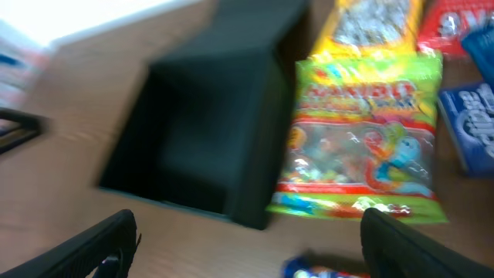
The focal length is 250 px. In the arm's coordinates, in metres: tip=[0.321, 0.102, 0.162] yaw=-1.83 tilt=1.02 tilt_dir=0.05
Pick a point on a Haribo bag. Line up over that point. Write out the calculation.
Haribo bag: pixel (357, 166)
Where the gripper would land: (328, 259)
Gap right in the image ≈ 0.043 m
Gap up in the image ≈ 0.073 m
Image right, in the arm's axes = (cos(yaw), sin(yaw)) = (cos(-1.83), sin(-1.83)) = (-0.256, -0.967)
Image up, in the arm's axes = (-sin(yaw), cos(yaw)) = (0.967, -0.256)
Move = gap right · image right + gap up · image up = 0.043 · (-0.256, -0.967) + 0.073 · (0.967, -0.256) = (0.060, -0.060) m
New position = tip + move = (0.321, 0.102) + (0.060, -0.060) = (0.381, 0.042) m
Distance to move = √(0.060² + (-0.060)²) = 0.085 m
Lined up before the move (within 0.02 m)? 0.085 ≥ 0.02, so no
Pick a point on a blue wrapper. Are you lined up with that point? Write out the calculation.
Blue wrapper: pixel (477, 42)
Where the gripper would land: (328, 259)
Gap right in the image ≈ 0.166 m
Gap up in the image ≈ 0.175 m
Image right, in the arm's axes = (cos(yaw), sin(yaw)) = (cos(-1.83), sin(-1.83)) = (-0.256, -0.967)
Image up, in the arm's axes = (-sin(yaw), cos(yaw)) = (0.967, -0.256)
Move = gap right · image right + gap up · image up = 0.166 · (-0.256, -0.967) + 0.175 · (0.967, -0.256) = (0.127, -0.205) m
New position = tip + move = (0.321, 0.102) + (0.127, -0.205) = (0.448, -0.103) m
Distance to move = √(0.127² + (-0.205)²) = 0.241 m
Lined up (within 0.02 m)? 0.241 ≥ 0.02, so no
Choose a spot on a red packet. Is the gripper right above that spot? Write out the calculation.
Red packet: pixel (455, 15)
Where the gripper would land: (328, 259)
Gap right in the image ≈ 0.162 m
Gap up in the image ≈ 0.213 m
Image right, in the arm's axes = (cos(yaw), sin(yaw)) = (cos(-1.83), sin(-1.83)) = (-0.256, -0.967)
Image up, in the arm's axes = (-sin(yaw), cos(yaw)) = (0.967, -0.256)
Move = gap right · image right + gap up · image up = 0.162 · (-0.256, -0.967) + 0.213 · (0.967, -0.256) = (0.164, -0.211) m
New position = tip + move = (0.321, 0.102) + (0.164, -0.211) = (0.485, -0.109) m
Distance to move = √(0.164² + (-0.211)²) = 0.267 m
Lined up (within 0.02 m)? 0.267 ≥ 0.02, so no
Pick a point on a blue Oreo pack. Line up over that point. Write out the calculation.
Blue Oreo pack: pixel (465, 101)
Where the gripper would land: (328, 259)
Gap right in the image ≈ 0.136 m
Gap up in the image ≈ 0.115 m
Image right, in the arm's axes = (cos(yaw), sin(yaw)) = (cos(-1.83), sin(-1.83)) = (-0.256, -0.967)
Image up, in the arm's axes = (-sin(yaw), cos(yaw)) = (0.967, -0.256)
Move = gap right · image right + gap up · image up = 0.136 · (-0.256, -0.967) + 0.115 · (0.967, -0.256) = (0.076, -0.161) m
New position = tip + move = (0.321, 0.102) + (0.076, -0.161) = (0.397, -0.059) m
Distance to move = √(0.076² + (-0.161)²) = 0.178 m
Lined up before the move (within 0.02 m)? 0.178 ≥ 0.02, so no
